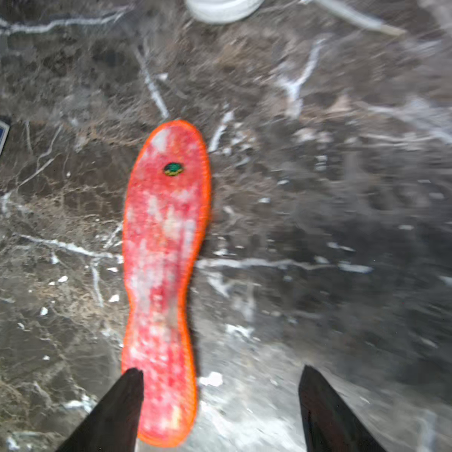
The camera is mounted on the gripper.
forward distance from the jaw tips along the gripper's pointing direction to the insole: 5 inches.
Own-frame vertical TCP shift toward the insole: Up.
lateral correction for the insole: Left.
